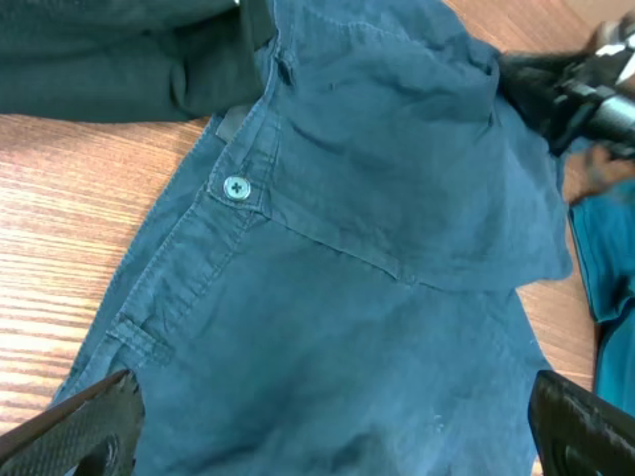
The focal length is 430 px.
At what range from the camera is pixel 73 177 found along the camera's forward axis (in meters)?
0.250

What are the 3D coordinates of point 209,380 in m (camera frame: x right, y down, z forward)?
(-0.069, 0.092, 0.281)

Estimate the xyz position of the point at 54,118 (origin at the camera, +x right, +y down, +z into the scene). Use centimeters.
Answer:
(-13.7, -6.3, 23.0)

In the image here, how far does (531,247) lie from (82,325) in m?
0.450

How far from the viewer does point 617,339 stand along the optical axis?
0.557m

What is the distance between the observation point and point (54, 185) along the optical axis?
0.245m

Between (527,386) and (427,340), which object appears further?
(527,386)

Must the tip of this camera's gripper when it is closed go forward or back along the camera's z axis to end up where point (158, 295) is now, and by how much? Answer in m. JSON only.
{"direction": "forward", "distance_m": 0.175}

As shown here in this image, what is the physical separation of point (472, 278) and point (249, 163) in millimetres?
256

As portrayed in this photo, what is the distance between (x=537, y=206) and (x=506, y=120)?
0.111m

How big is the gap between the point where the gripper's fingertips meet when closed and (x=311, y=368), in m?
0.236

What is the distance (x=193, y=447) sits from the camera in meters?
0.273

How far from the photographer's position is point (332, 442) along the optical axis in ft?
1.068

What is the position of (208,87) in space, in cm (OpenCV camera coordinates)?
(-6.7, -9.3, 26.8)

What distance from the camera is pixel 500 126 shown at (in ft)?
1.503

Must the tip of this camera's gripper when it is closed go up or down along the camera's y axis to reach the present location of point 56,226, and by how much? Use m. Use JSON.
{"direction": "up", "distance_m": 0.040}

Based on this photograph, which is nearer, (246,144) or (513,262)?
(246,144)

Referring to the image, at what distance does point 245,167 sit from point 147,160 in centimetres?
6.3

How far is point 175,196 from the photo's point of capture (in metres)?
0.279

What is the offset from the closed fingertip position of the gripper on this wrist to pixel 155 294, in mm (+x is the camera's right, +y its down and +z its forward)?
(-103, 1, 174)

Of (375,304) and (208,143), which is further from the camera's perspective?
(375,304)

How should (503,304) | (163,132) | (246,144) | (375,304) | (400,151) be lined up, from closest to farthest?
(163,132) → (246,144) → (375,304) → (400,151) → (503,304)

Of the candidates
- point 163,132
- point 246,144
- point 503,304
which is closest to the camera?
point 163,132

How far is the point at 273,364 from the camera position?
306 mm

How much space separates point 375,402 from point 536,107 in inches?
12.14

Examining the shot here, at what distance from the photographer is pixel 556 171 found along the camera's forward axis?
53.4 cm

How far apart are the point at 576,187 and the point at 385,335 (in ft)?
1.254
